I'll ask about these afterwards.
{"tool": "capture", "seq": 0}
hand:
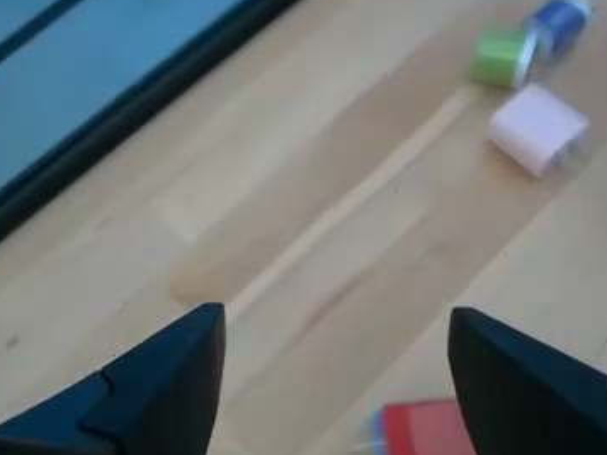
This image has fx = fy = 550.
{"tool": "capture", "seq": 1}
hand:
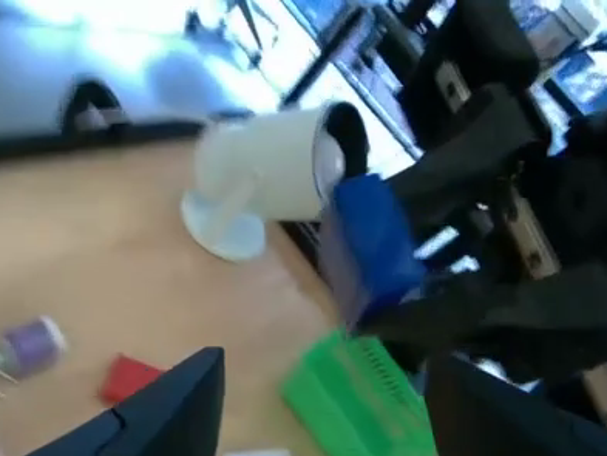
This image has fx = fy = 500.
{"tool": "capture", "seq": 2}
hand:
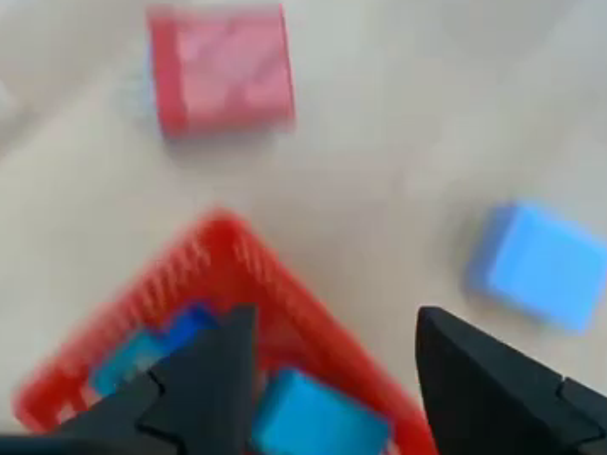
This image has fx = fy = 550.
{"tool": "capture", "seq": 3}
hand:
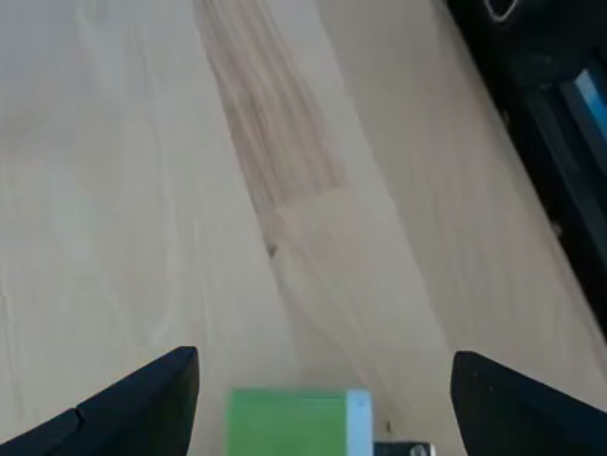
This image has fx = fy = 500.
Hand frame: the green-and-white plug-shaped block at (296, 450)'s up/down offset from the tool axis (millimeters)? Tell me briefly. Around 37 millimeters down, I think.
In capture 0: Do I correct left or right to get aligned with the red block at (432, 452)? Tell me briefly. Going by the photo, right.
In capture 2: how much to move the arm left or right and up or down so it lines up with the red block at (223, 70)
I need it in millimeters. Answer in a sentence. Adjust 35 millimeters left and 41 millimeters up.
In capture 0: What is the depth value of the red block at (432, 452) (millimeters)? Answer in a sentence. It's about 239 millimeters away.
